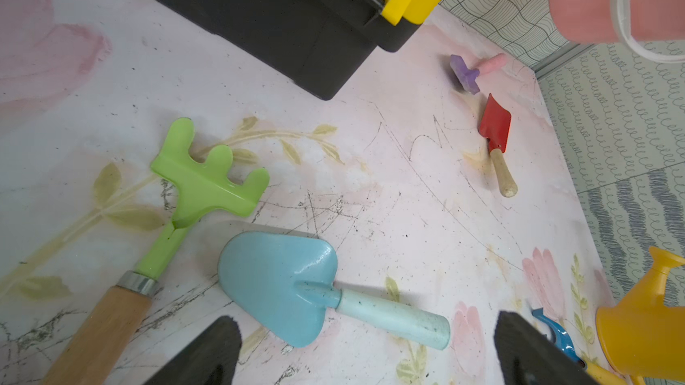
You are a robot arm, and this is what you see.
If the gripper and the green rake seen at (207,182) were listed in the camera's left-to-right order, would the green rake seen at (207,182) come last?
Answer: No
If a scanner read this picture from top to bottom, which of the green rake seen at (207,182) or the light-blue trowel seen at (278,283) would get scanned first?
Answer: The green rake
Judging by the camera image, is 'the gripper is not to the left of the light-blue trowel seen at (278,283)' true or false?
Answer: True
